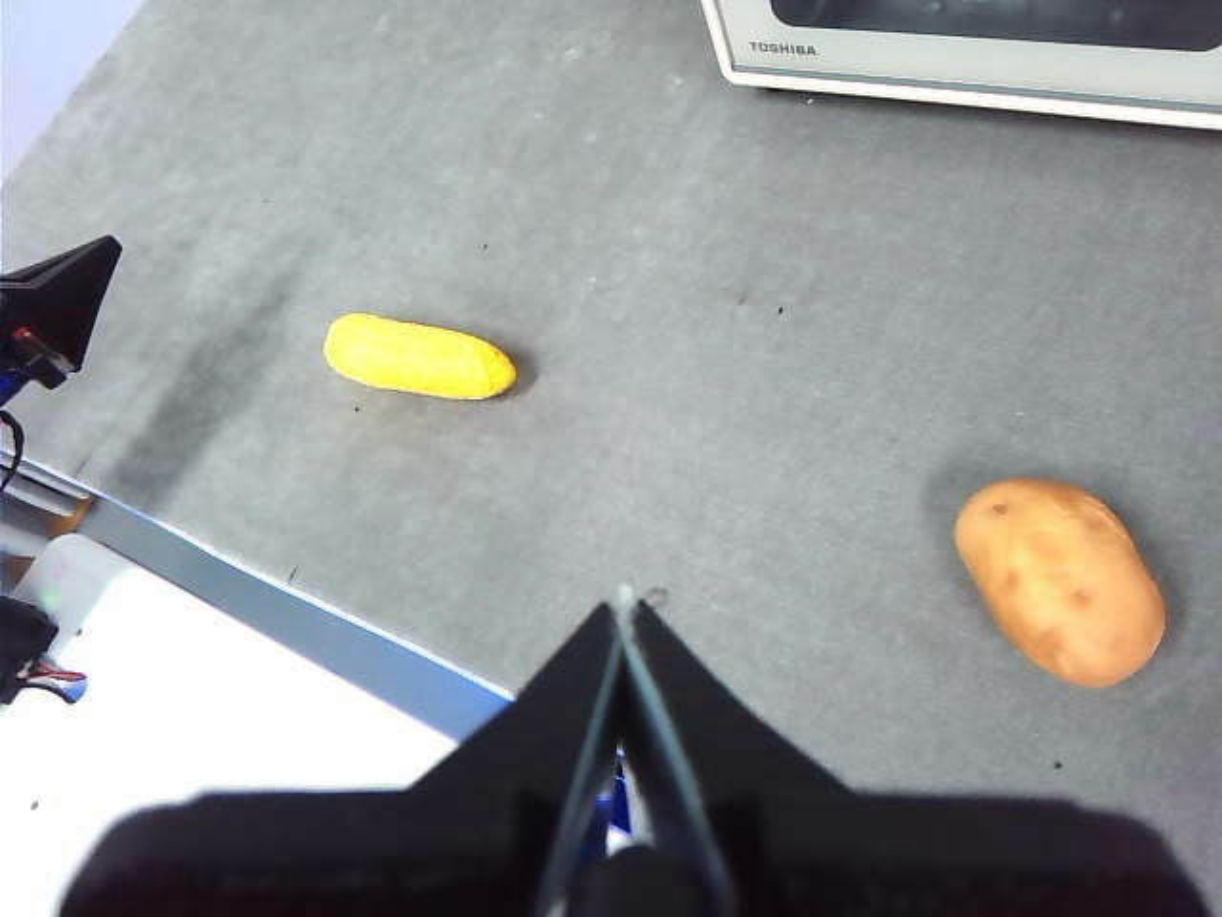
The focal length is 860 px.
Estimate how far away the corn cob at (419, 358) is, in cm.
52.1
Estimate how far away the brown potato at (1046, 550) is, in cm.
33.0
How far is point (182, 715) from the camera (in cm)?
50.5
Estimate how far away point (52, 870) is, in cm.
48.6
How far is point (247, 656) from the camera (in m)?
0.510
